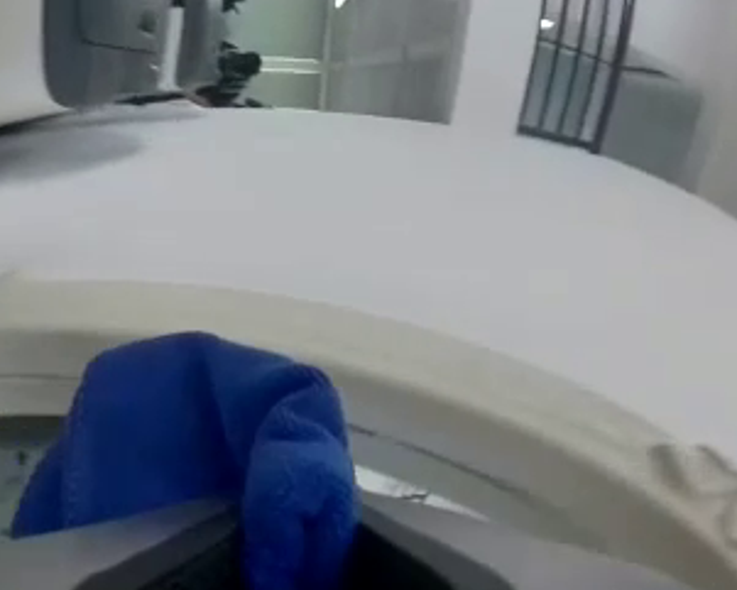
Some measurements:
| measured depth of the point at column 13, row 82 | 35.9 cm |
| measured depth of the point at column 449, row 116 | 221.7 cm |
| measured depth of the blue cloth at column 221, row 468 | 9.8 cm |
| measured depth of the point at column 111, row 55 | 44.6 cm |
